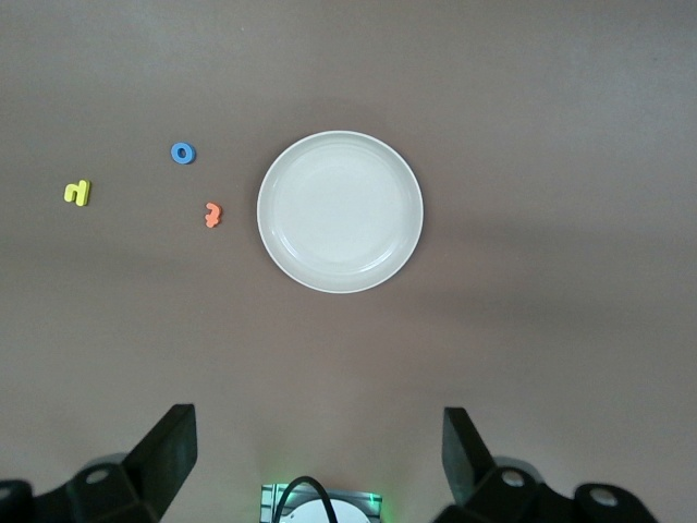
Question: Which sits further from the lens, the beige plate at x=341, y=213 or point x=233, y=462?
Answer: point x=233, y=462

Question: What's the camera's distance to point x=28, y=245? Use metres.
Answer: 0.546 metres

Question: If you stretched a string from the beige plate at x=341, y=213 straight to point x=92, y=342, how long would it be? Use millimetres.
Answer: 403 millimetres

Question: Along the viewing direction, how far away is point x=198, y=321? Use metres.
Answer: 0.582 metres

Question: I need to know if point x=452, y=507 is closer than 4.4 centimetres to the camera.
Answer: nope

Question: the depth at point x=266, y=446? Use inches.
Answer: 25.7 inches

